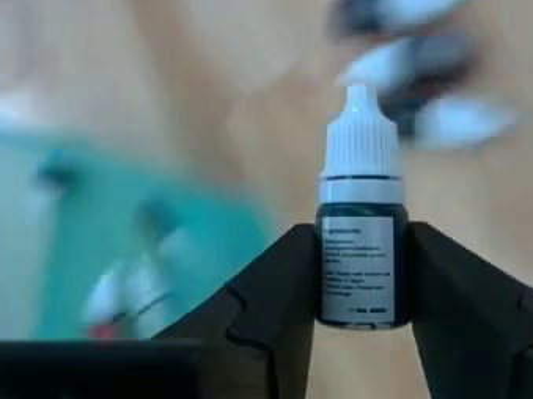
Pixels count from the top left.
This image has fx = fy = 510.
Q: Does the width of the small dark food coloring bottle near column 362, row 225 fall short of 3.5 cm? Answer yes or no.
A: Yes
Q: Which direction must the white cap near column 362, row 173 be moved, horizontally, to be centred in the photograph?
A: Left
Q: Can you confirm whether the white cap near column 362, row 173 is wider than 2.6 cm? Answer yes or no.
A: No
